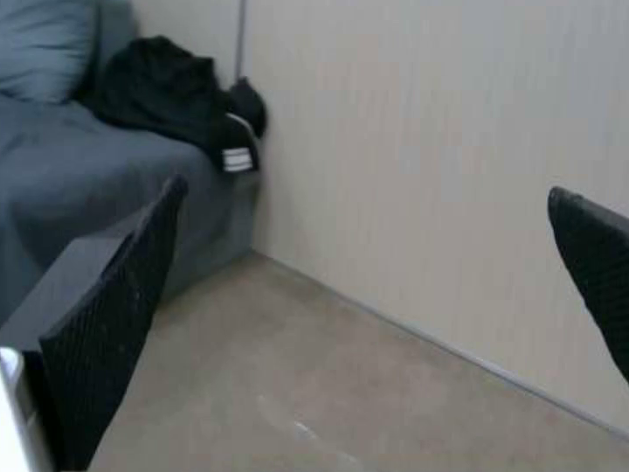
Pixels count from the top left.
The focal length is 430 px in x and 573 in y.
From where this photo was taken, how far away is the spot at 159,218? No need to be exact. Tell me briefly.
Approximately 108 millimetres.
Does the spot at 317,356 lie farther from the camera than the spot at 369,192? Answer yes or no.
No
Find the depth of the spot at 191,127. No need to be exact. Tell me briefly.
It's 1091 millimetres away.
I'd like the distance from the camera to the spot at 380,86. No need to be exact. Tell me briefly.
1046 millimetres or so.
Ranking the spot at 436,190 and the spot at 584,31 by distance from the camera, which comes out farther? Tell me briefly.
The spot at 436,190.
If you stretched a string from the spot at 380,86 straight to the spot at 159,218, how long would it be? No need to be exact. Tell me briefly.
Around 998 millimetres, point to point.
